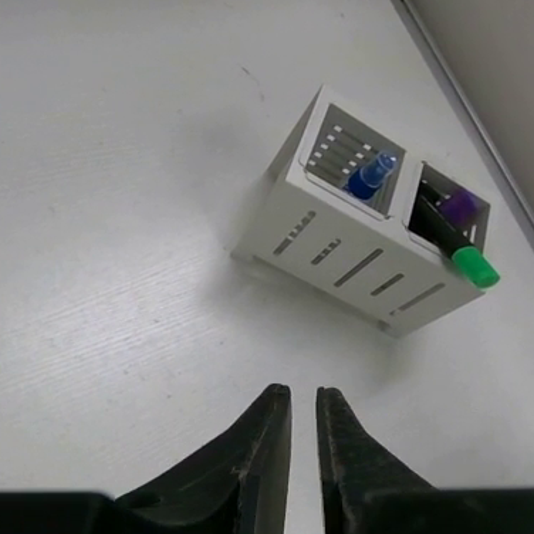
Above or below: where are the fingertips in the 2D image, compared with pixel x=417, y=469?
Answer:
above
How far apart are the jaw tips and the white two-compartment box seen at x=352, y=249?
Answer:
320 millimetres
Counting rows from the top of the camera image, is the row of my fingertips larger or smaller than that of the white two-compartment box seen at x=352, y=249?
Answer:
larger
